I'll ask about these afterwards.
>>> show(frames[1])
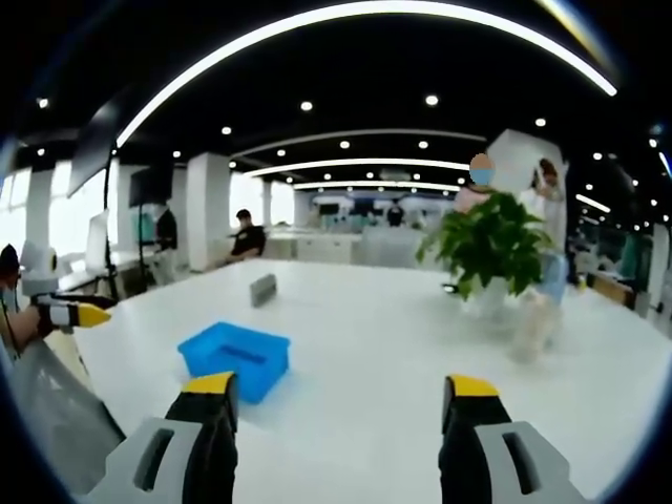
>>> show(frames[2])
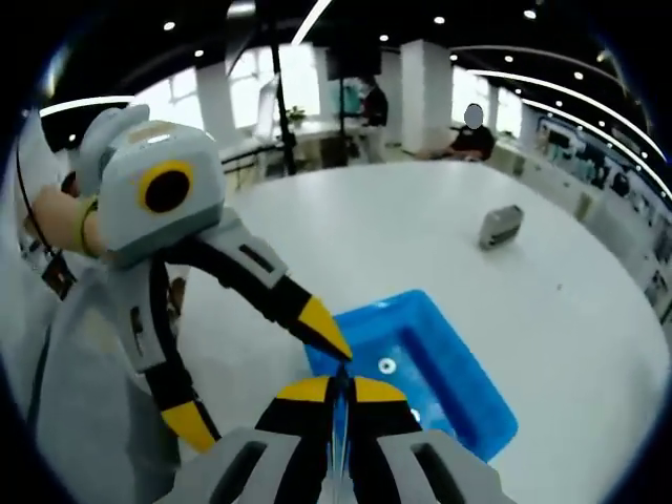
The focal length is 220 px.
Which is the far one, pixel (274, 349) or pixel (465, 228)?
Pixel (465, 228) is deeper.
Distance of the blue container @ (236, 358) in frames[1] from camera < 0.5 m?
yep
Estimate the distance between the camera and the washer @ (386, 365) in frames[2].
The washer @ (386, 365) in frames[2] sits about 0.20 m away.
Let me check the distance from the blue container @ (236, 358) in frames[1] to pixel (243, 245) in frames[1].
That's roughly 2.36 m.
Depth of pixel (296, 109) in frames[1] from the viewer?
2.50 m, roughly.
